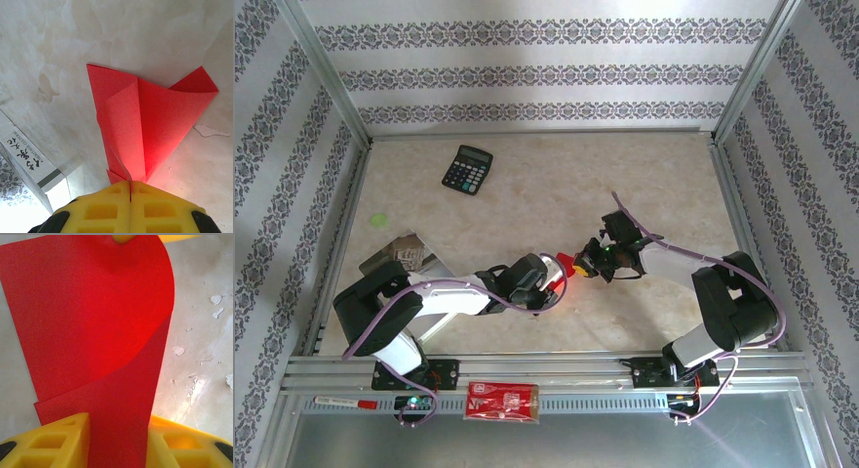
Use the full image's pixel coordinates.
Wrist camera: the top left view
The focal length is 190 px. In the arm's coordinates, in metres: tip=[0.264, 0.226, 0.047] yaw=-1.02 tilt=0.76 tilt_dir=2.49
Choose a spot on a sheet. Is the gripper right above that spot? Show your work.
Sheet: pixel (153, 121)
Going straight down, the gripper lands at: (161, 156)
Gap right in the image ≈ -0.009 m
Gap up in the image ≈ 0.020 m
Image right, in the arm's axes = (cos(yaw), sin(yaw)) = (cos(-1.02), sin(-1.02)) = (0.523, -0.852)
Image up, in the arm's axes = (-sin(yaw), cos(yaw)) = (0.852, 0.523)
Move = gap right × image right + gap up × image up = -0.009 × (0.523, -0.852) + 0.020 × (0.852, 0.523) = (0.012, 0.018) m
Target = tip + move = (0.264, 0.226) + (0.012, 0.018) = (0.276, 0.244) m
Distance to move = √(0.012² + 0.018²) = 0.022 m
Lined up (within 0.02 m)? 0.022 ≥ 0.02, so no
